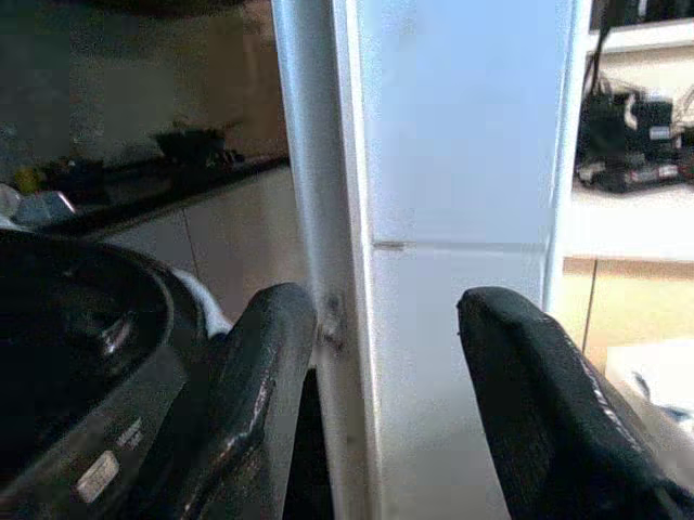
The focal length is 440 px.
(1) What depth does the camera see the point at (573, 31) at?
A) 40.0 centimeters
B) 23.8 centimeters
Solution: B
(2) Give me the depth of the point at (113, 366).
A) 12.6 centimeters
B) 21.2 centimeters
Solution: B
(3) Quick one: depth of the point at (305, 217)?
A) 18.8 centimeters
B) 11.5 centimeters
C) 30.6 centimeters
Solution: C
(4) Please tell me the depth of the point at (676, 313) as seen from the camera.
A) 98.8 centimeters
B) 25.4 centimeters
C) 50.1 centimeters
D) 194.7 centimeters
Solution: C
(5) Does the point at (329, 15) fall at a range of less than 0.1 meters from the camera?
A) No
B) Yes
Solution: A
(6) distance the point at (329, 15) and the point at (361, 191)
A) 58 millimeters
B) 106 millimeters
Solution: B
